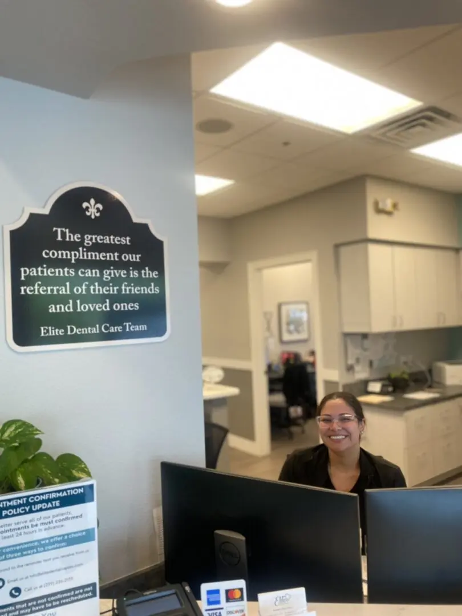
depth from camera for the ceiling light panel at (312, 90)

about 3.34 meters

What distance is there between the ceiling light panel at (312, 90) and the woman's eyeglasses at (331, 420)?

about 1.62 meters

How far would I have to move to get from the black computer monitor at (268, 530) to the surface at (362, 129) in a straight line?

about 2.49 meters

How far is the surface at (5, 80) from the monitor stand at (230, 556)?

about 1.74 meters

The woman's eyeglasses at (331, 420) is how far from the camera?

about 2.78 meters

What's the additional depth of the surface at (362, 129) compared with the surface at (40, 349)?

about 1.44 meters

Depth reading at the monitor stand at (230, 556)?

about 2.08 meters

